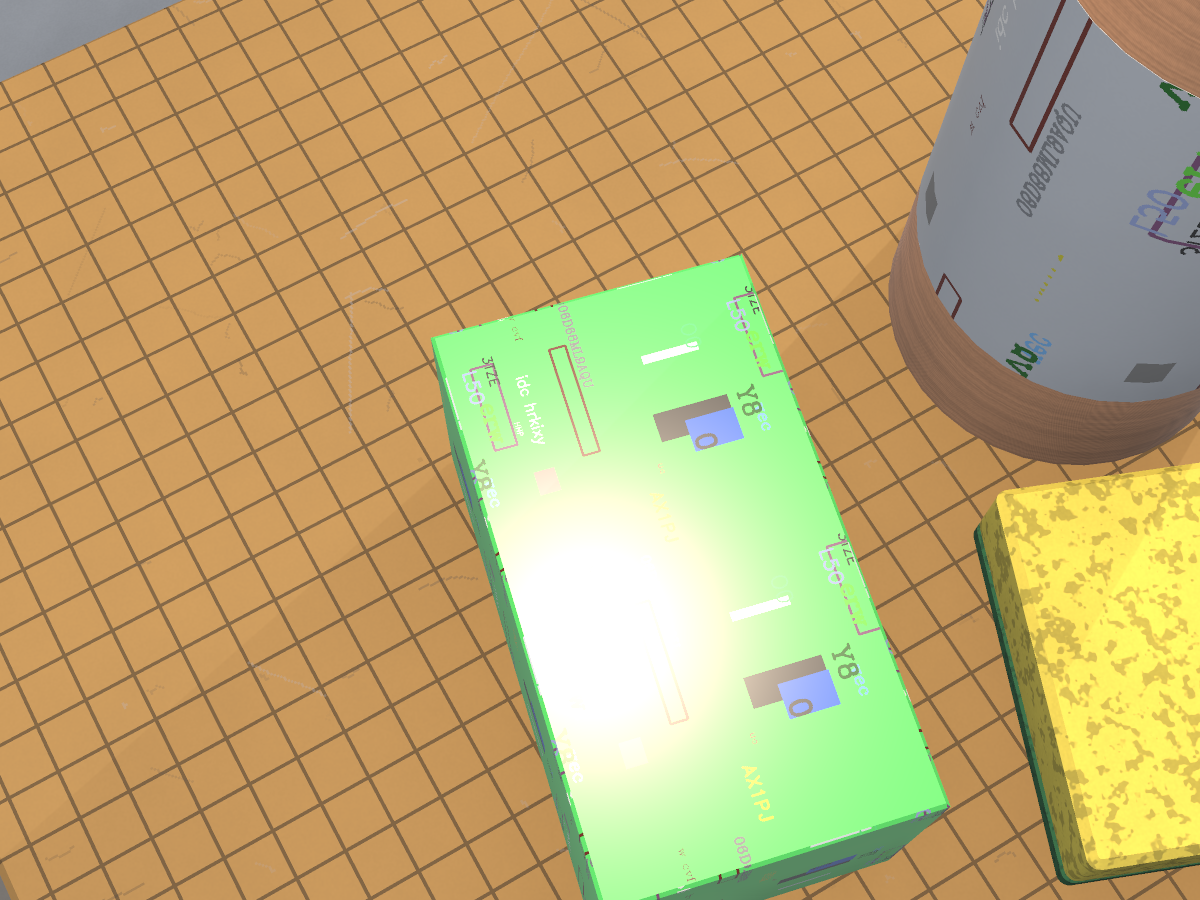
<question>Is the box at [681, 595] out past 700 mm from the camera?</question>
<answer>no</answer>
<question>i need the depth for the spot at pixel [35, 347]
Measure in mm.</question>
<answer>436</answer>
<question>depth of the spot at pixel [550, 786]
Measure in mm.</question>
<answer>390</answer>
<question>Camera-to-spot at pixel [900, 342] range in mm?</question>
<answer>436</answer>
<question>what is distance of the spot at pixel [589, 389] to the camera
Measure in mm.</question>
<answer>356</answer>
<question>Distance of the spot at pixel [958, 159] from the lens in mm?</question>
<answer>365</answer>
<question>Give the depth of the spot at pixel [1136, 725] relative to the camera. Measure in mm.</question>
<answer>376</answer>
